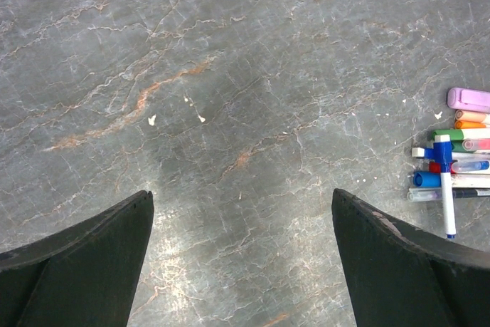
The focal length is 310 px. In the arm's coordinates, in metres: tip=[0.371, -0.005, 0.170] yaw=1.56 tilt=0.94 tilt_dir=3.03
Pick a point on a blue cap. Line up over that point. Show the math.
Blue cap: pixel (427, 180)
Going straight down, the gripper lands at: (220, 183)
Gap right in the picture ≈ 0.222 m
Gap up in the picture ≈ -0.001 m
Picture right, in the arm's axes = (cos(yaw), sin(yaw)) = (cos(1.56), sin(1.56)) = (0.011, 1.000)
Picture up, in the arm's axes = (-sin(yaw), cos(yaw)) = (-1.000, 0.011)
Move = gap right · picture right + gap up · picture up = 0.222 · (0.011, 1.000) + (-0.001) · (-1.000, 0.011) = (0.003, 0.222) m
New position = tip + move = (0.371, -0.005) + (0.003, 0.222) = (0.374, 0.217) m
Distance to move = √(0.003² + 0.222²) = 0.222 m
Lined up to begin with (within 0.02 m)? 0.222 ≥ 0.02, so no
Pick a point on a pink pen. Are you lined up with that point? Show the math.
Pink pen: pixel (465, 99)
Going straight down, the gripper lands at: (220, 183)
Gap right in the picture ≈ 0.267 m
Gap up in the picture ≈ 0.088 m
Picture right, in the arm's axes = (cos(yaw), sin(yaw)) = (cos(1.56), sin(1.56)) = (0.011, 1.000)
Picture up, in the arm's axes = (-sin(yaw), cos(yaw)) = (-1.000, 0.011)
Move = gap right · picture right + gap up · picture up = 0.267 · (0.011, 1.000) + 0.088 · (-1.000, 0.011) = (-0.085, 0.268) m
New position = tip + move = (0.371, -0.005) + (-0.085, 0.268) = (0.286, 0.263) m
Distance to move = √((-0.085)² + 0.268²) = 0.281 m
Lined up (within 0.02 m)? 0.281 ≥ 0.02, so no
